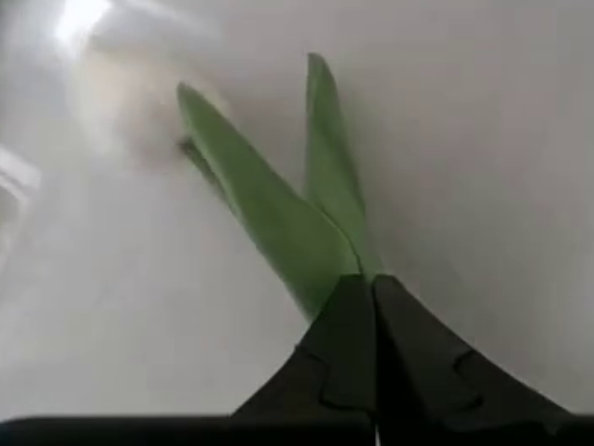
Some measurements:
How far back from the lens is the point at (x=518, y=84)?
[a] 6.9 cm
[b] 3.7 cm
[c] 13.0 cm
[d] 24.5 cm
c

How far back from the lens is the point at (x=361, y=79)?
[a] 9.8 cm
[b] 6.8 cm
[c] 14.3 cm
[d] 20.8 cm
c

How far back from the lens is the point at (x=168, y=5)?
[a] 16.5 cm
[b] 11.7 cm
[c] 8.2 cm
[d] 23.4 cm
a

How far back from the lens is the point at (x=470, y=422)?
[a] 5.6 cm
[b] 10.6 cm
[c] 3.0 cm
a

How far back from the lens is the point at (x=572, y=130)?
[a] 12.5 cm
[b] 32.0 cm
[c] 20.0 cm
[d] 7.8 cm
a

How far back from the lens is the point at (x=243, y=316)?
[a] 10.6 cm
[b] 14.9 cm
b

